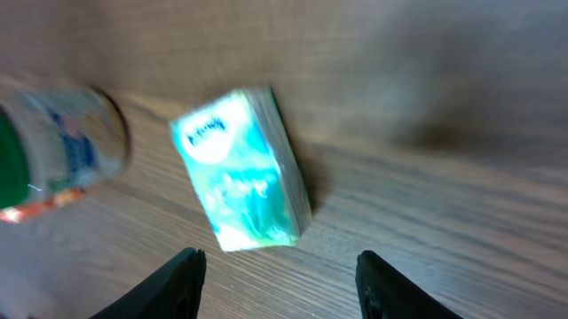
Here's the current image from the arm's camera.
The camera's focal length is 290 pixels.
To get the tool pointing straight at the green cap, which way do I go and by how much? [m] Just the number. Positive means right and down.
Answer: [-0.137, -0.002]
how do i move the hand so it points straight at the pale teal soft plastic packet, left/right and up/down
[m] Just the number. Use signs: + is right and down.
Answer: [-0.025, -0.020]
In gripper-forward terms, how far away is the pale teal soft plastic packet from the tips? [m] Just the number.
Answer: 0.049
